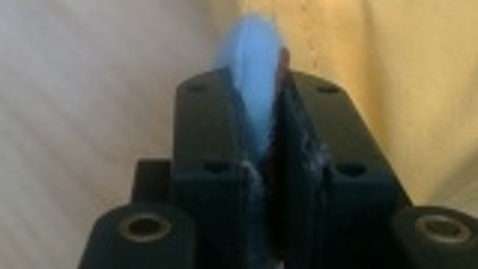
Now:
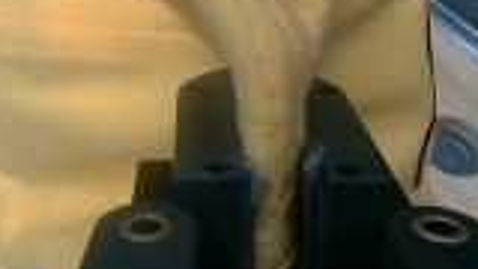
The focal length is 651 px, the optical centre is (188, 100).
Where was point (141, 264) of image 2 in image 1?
on the gripper
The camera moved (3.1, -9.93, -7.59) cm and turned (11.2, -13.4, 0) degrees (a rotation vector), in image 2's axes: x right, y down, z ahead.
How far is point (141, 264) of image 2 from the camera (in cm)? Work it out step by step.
Same point in image 1: it moves with the camera, so can't triangulate
Depth by eye ≈ 6.7 cm
